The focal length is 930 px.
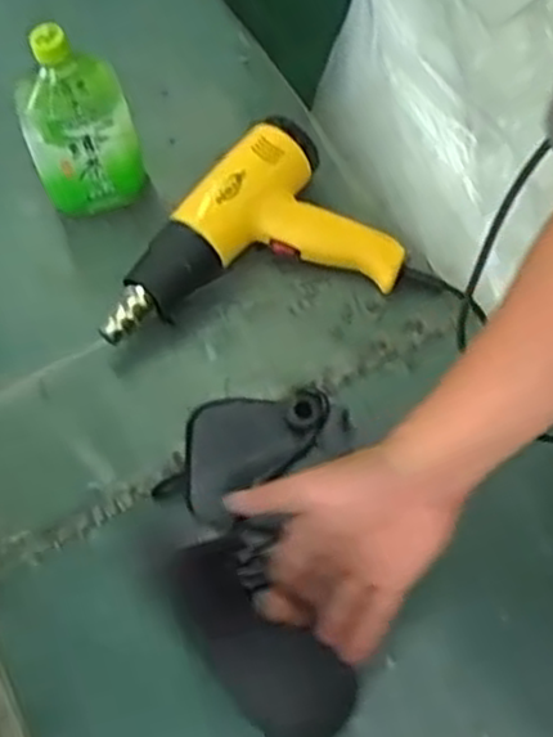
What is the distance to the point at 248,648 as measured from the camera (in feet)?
2.096

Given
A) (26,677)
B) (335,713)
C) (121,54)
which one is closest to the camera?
(335,713)

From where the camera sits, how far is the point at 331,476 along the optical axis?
632 millimetres

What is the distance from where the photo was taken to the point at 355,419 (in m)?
0.817

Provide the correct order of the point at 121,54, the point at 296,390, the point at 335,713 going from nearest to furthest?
the point at 335,713, the point at 296,390, the point at 121,54

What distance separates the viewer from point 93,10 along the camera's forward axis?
116.2cm

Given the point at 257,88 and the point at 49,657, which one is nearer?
the point at 49,657

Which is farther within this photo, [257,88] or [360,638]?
[257,88]

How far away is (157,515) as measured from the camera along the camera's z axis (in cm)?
78.1

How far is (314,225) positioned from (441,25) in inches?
11.44

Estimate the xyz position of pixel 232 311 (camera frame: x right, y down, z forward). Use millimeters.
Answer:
(-43, -55, 890)

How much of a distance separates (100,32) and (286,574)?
0.814 m

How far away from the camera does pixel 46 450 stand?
0.833 meters

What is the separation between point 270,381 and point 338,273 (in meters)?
0.124

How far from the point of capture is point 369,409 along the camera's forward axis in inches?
32.40

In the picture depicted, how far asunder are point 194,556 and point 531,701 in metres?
0.286

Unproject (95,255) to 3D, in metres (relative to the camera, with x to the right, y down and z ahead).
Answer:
(-0.185, -0.116, 0.945)

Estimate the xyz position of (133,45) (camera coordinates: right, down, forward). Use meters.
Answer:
(-0.186, -0.419, 1.186)

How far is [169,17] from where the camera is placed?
115.9cm

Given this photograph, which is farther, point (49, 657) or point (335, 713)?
point (49, 657)

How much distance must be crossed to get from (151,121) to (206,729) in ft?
2.135

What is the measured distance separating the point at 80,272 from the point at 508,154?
440mm

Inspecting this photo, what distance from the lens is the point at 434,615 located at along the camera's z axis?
748mm
